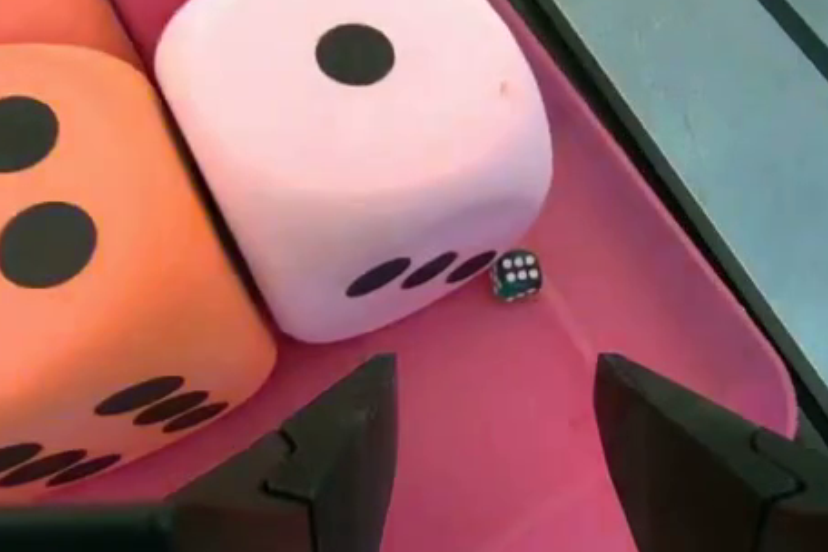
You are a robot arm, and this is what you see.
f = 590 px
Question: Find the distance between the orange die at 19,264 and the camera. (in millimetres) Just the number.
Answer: 111

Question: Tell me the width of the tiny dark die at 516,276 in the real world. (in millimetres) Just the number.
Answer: 16

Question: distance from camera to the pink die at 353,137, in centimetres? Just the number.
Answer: 12.6

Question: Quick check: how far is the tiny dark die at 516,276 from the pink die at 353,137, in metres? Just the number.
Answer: 0.089

